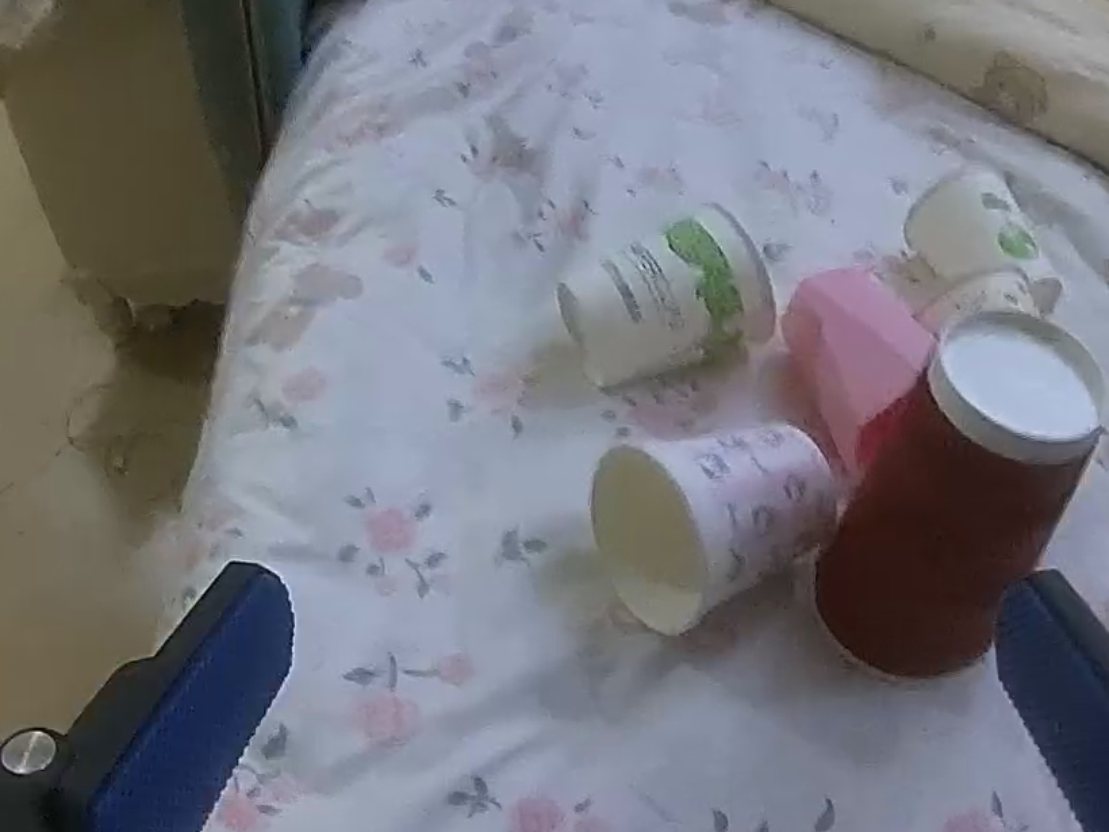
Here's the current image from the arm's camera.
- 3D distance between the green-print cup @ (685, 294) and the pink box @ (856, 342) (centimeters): 7.7
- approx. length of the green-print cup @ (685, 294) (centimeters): 8.9
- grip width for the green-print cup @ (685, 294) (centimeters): 6.0
